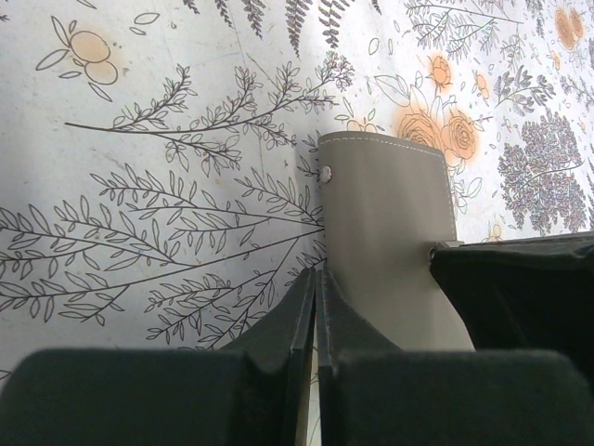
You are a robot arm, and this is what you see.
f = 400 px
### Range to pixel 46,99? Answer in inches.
4.4in

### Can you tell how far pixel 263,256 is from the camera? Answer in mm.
143mm

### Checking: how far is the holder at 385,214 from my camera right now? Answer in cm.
15.7cm

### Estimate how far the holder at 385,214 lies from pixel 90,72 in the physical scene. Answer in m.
0.110m

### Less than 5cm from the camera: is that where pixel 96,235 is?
No

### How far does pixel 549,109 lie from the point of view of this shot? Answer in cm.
31.2cm

